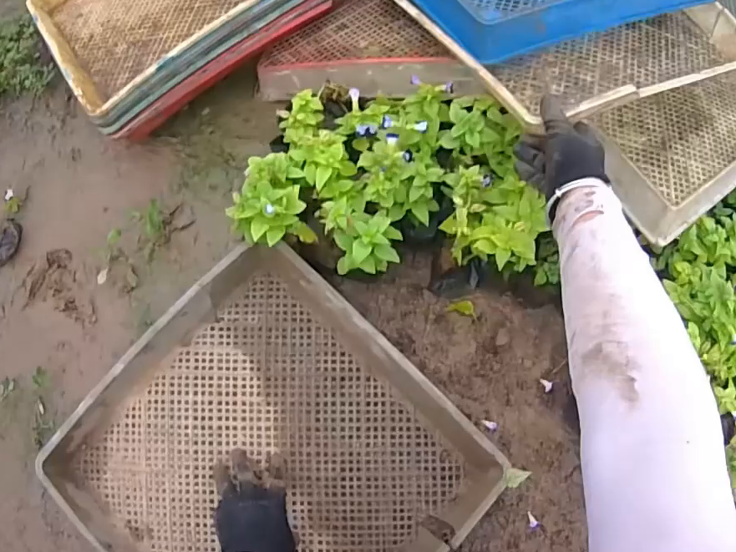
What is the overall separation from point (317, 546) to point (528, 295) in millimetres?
415

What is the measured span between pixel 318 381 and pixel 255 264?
172mm

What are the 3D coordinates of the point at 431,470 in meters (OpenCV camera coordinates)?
(0.077, 0.237, 0.594)

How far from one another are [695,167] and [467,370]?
41.0cm

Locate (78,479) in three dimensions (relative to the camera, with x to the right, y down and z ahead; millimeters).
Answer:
(-378, 243, 547)

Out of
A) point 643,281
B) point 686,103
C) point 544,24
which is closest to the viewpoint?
point 643,281

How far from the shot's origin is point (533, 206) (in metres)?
0.537

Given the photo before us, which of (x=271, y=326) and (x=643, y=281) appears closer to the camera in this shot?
(x=643, y=281)

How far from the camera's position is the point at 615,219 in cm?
37.3

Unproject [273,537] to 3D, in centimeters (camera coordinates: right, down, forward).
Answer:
(-10.2, 26.6, 47.8)

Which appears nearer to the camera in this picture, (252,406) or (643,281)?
(643,281)

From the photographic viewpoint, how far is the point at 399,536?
571 millimetres

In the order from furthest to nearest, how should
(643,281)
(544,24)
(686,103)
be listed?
(686,103), (544,24), (643,281)

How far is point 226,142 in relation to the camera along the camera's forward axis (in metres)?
0.727

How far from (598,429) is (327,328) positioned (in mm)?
405

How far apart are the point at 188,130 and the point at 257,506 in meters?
0.537

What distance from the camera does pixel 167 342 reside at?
1.967 feet

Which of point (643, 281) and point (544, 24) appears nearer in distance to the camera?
point (643, 281)

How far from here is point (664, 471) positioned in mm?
227

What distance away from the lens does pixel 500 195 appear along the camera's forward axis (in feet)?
1.865

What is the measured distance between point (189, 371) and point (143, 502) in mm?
179

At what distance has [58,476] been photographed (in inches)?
20.49

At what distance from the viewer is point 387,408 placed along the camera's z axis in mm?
617
